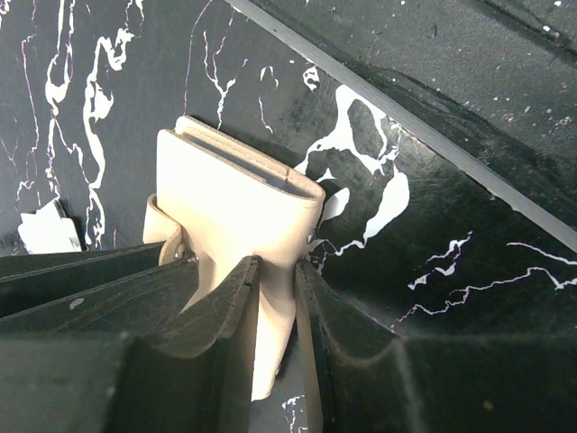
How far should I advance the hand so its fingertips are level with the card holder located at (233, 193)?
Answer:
1.7 centimetres.
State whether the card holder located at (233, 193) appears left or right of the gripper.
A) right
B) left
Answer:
B
